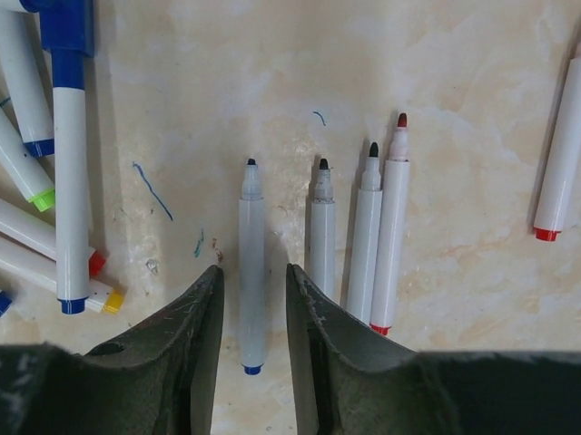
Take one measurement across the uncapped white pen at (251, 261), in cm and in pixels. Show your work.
Actual size ≈ 8.7 cm
Edge pixels: (251, 158), (251, 374)
Apparent size = 374 − 158 = 216 px
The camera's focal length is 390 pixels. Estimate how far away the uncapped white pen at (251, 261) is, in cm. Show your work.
Depth = focal length × actual size / apparent size = 390 × 8.7 / 216 = 15.7 cm
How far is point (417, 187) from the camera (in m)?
0.155
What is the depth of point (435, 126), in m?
0.150
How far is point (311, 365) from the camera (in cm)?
8.1
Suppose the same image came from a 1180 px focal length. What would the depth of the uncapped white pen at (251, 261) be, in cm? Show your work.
Depth = focal length × actual size / apparent size = 1180 × 8.7 / 216 = 47.5 cm
